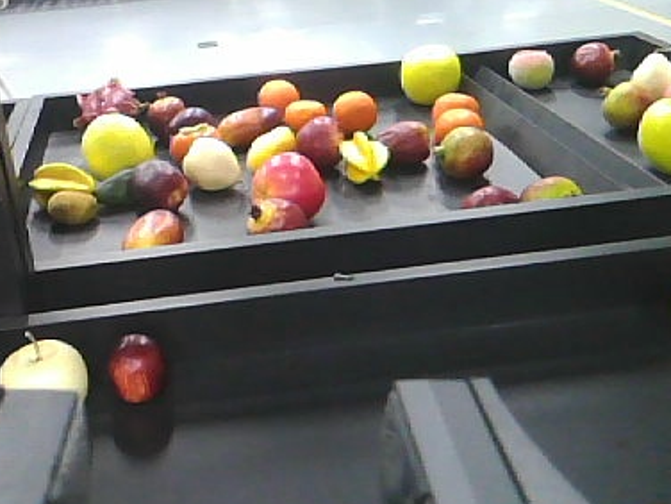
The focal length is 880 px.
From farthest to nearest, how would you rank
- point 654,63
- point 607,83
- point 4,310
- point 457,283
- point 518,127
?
point 607,83, point 654,63, point 518,127, point 457,283, point 4,310

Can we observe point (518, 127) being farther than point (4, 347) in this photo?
Yes

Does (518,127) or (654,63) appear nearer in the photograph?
(518,127)

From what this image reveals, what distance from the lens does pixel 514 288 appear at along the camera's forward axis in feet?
3.183

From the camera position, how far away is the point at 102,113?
1448 millimetres

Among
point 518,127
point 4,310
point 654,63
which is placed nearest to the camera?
point 4,310

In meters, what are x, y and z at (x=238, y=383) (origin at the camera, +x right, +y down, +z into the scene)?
(-0.099, 0.133, 0.894)

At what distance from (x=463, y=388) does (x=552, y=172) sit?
4.076ft

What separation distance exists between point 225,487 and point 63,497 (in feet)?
2.249

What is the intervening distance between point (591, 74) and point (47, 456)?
1698 millimetres

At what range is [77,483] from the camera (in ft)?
0.353

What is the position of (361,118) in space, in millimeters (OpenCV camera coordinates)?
(44, -227, 1503)

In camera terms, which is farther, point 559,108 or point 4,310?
point 559,108

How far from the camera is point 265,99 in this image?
158.6 centimetres

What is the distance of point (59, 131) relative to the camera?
1584 mm

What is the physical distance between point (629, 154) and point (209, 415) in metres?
0.823

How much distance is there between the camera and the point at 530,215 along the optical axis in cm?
106.6

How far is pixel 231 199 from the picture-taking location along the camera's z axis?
130.0 cm

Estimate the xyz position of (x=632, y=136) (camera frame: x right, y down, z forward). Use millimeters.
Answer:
(466, -184, 1456)

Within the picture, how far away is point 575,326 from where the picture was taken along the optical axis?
97.7 centimetres

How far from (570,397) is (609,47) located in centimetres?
106.4

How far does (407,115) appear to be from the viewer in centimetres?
160.4

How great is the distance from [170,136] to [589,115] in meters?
0.712
